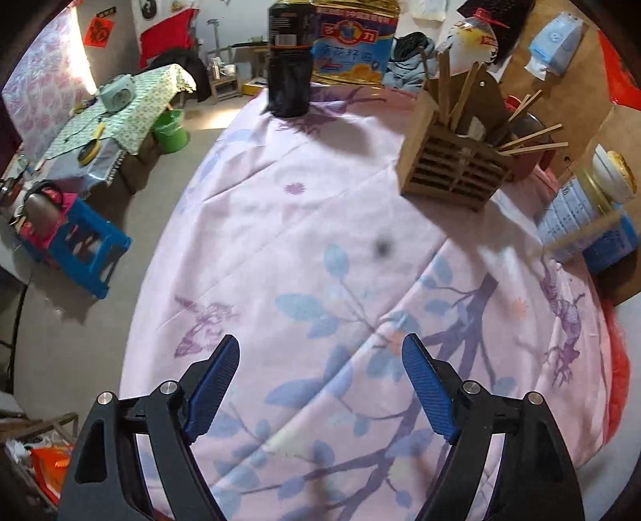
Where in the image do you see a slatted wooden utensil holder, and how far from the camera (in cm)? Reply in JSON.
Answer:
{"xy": [453, 168], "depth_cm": 26.3}

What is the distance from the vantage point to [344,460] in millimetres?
180

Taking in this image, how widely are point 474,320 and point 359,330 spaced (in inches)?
5.77

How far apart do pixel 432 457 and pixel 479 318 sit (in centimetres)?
17.2

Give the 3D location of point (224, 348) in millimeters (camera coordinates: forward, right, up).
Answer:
(97, -42, -33)

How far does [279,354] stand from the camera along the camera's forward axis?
0.218 metres

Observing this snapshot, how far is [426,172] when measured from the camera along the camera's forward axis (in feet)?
0.905

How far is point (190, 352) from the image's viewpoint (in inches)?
8.11

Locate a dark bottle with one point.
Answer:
[289, 60]

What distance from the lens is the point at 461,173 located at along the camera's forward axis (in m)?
0.265

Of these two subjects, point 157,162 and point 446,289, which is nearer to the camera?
point 446,289

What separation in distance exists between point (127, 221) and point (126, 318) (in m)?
0.607

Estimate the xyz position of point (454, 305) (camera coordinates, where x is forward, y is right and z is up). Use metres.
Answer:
(0.258, 0.155, -0.038)

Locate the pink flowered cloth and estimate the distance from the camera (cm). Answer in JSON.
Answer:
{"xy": [305, 225], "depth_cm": 28.0}

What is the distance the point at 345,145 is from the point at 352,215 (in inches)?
5.68

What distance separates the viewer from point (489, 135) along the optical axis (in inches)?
9.58

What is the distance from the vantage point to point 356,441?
0.189 meters

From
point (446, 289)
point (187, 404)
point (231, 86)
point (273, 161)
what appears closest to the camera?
point (187, 404)

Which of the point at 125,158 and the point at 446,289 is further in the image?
the point at 125,158

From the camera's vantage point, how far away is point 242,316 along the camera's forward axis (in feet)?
0.751
